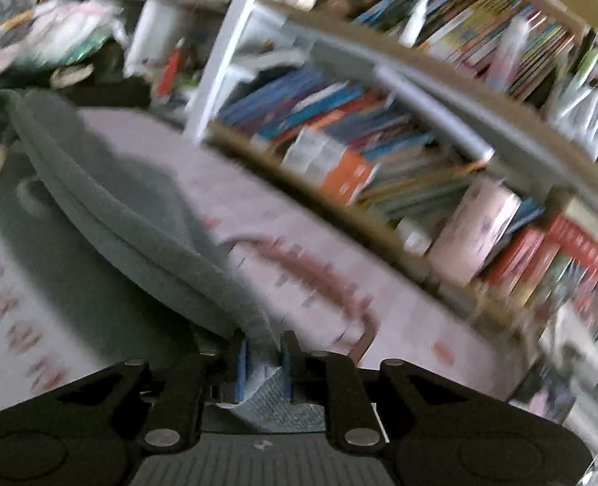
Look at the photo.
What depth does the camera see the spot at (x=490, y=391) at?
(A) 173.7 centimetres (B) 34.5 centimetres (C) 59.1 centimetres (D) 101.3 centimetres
B
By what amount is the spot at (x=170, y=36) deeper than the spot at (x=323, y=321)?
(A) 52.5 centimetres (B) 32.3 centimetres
A
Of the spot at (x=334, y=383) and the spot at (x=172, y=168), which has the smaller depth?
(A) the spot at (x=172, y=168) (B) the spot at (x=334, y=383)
B
